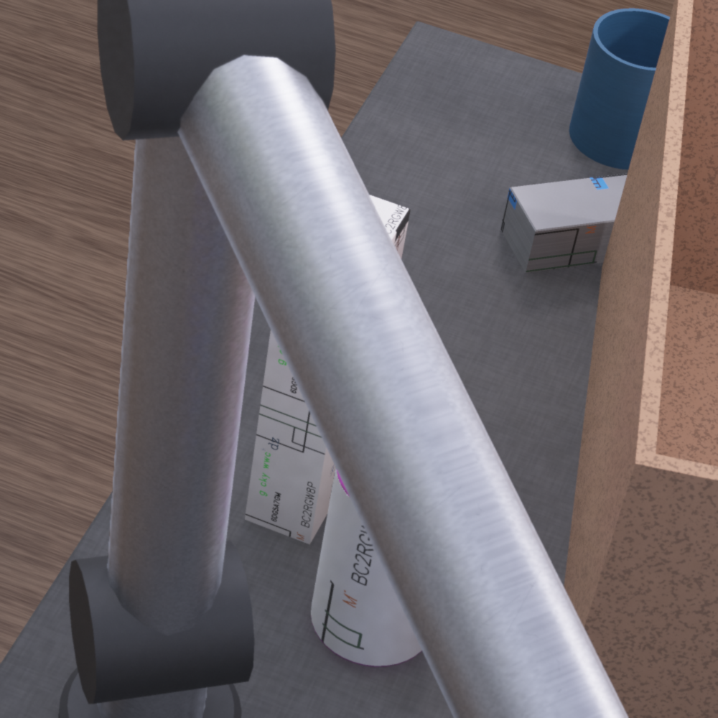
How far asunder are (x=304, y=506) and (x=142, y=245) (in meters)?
0.360

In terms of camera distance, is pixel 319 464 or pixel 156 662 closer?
pixel 156 662

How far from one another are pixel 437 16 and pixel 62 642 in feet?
5.504

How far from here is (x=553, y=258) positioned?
138.5cm

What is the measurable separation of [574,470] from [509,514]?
543mm

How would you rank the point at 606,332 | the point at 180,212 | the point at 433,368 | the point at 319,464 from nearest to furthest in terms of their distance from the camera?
the point at 433,368 → the point at 180,212 → the point at 319,464 → the point at 606,332

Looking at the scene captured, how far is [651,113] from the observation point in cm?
126.1

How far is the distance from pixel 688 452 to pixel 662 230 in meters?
0.237

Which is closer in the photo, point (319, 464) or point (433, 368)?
point (433, 368)

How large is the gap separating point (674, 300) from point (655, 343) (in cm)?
36.9

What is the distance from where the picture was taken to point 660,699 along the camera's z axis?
3.489 ft

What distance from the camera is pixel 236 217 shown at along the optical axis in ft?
2.504

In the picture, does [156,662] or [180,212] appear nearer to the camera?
[180,212]

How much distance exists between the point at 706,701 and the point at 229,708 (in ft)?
0.765

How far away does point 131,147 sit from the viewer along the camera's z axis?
2417 mm

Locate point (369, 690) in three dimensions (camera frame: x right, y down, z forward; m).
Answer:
(0.005, 0.172, 1.127)

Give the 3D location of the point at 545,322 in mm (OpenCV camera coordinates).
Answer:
(116, -23, 1355)

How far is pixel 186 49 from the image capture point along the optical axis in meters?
0.762

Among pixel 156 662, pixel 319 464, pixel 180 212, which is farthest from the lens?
pixel 319 464

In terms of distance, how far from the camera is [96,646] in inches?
38.32

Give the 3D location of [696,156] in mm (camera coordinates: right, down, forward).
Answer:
(206, -124, 1322)

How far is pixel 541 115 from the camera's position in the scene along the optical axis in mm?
1513

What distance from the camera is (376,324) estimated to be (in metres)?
0.738
